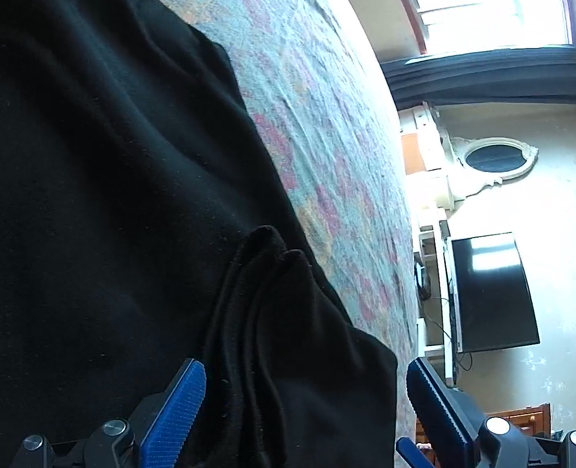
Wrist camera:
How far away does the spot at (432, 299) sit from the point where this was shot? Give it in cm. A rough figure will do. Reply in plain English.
The camera sees the spot at (432, 299) at a depth of 182 cm.
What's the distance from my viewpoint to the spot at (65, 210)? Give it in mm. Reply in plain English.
The camera is separated from the spot at (65, 210) by 94 mm.
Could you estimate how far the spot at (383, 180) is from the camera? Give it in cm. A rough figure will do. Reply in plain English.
The distance from the camera to the spot at (383, 180) is 73 cm.
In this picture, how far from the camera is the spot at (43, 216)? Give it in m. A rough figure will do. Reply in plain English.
The camera sees the spot at (43, 216) at a depth of 0.09 m.
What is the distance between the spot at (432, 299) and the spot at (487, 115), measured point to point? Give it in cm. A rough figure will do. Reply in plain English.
The actual distance between the spot at (432, 299) and the spot at (487, 115) is close to 234 cm.
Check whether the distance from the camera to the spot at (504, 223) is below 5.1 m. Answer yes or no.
yes
